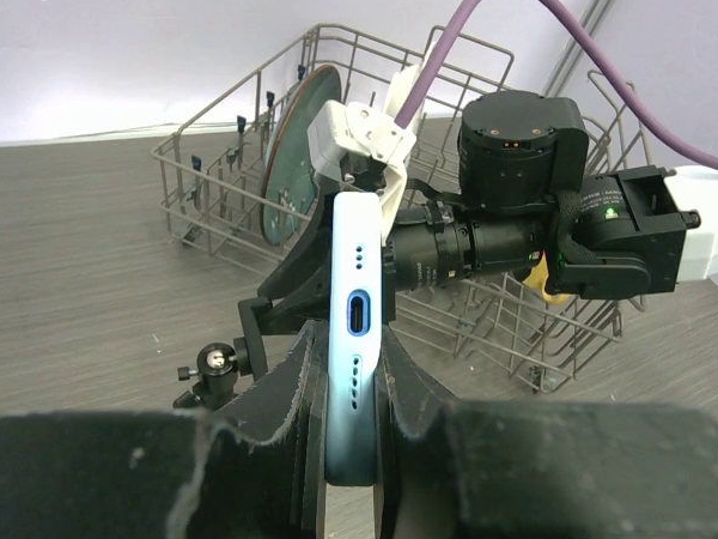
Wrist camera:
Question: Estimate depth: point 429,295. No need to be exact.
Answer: approximately 25 inches

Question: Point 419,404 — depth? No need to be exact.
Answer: approximately 3 inches

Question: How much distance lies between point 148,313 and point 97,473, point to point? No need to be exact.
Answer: approximately 21 inches

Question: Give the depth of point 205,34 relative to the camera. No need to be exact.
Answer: approximately 27 inches

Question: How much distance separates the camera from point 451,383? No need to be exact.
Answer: approximately 22 inches

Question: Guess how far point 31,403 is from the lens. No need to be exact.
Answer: approximately 17 inches

